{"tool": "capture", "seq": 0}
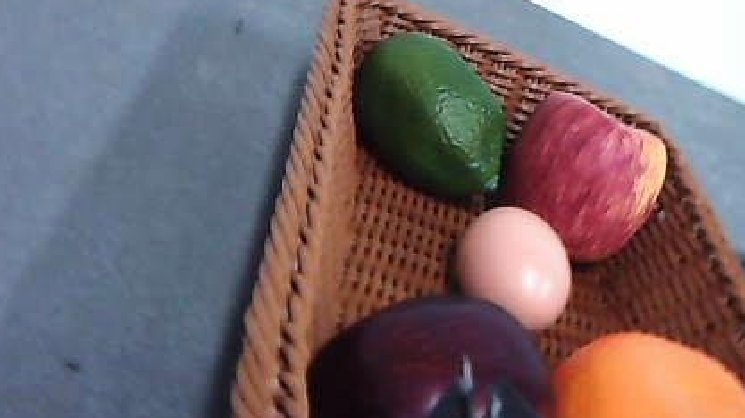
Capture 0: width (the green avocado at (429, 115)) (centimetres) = 8
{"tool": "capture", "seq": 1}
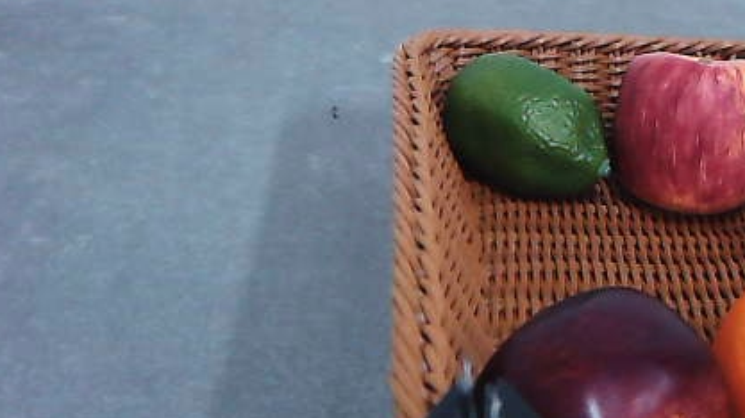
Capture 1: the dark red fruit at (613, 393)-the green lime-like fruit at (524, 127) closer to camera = dark red fruit
